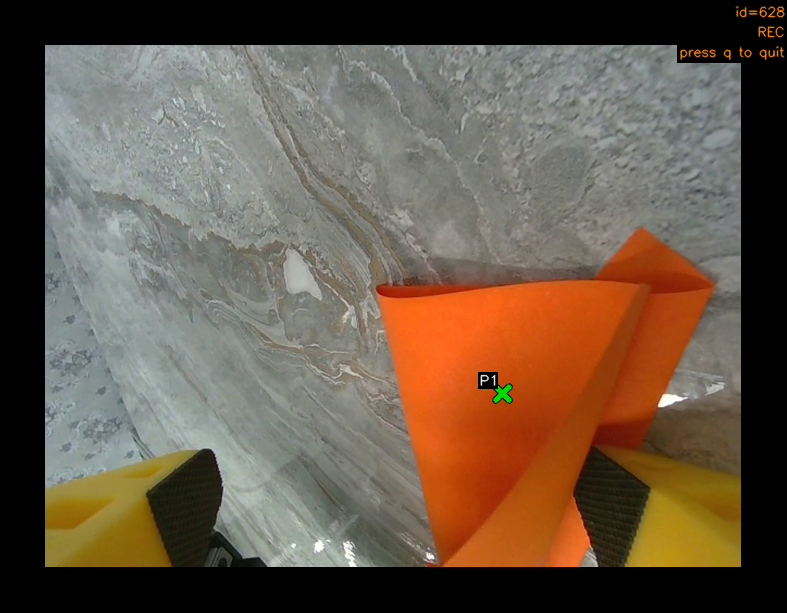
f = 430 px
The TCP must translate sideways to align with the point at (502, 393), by 2.3 cm to the right.
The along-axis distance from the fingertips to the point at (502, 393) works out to 0.9 cm.
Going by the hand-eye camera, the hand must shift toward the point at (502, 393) up.
